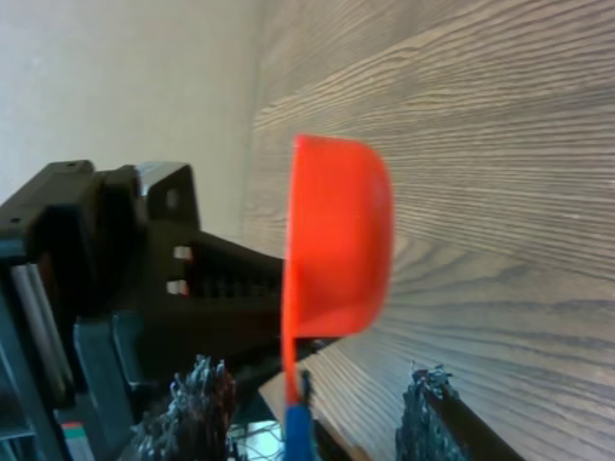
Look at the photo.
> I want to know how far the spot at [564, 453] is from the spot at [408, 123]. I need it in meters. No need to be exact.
0.25
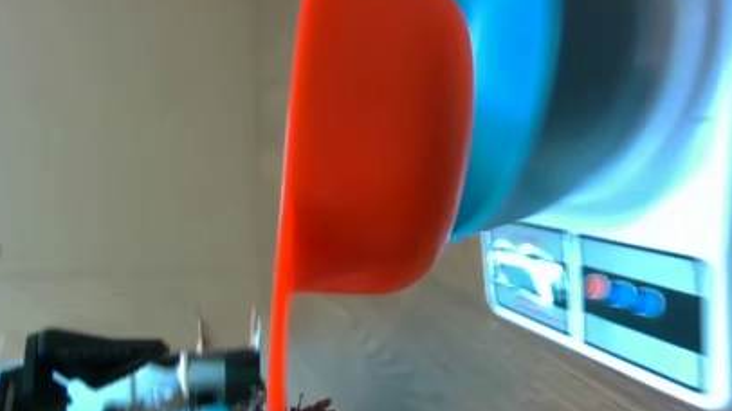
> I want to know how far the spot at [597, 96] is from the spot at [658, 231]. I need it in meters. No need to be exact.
0.08
